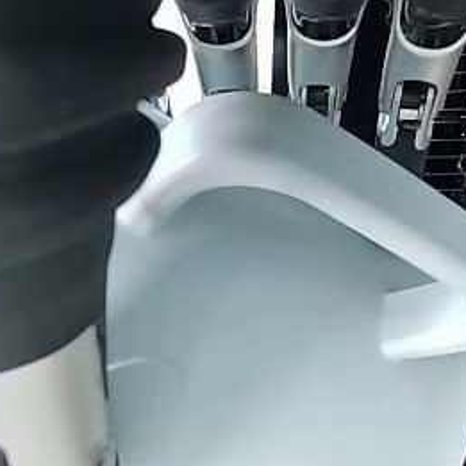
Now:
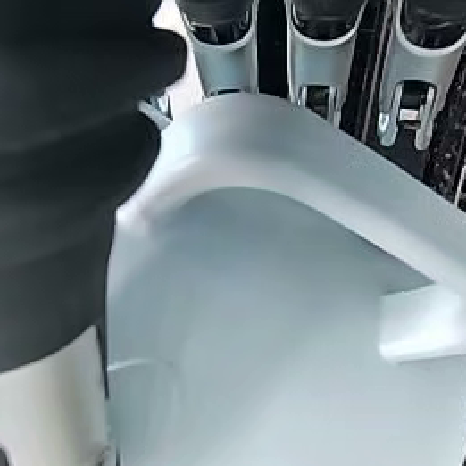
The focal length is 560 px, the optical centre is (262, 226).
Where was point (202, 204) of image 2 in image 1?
moved
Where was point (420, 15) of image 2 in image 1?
on the gripper
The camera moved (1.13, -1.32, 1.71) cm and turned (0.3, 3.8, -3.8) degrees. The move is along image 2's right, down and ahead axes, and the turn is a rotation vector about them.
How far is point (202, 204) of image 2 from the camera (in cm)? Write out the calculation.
Match in image 1: it moved, so can't triangulate
Depth ≈ 10.9 cm
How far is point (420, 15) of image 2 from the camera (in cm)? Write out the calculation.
Match in image 1: it moves with the camera, so can't triangulate
Depth ≈ 11.2 cm
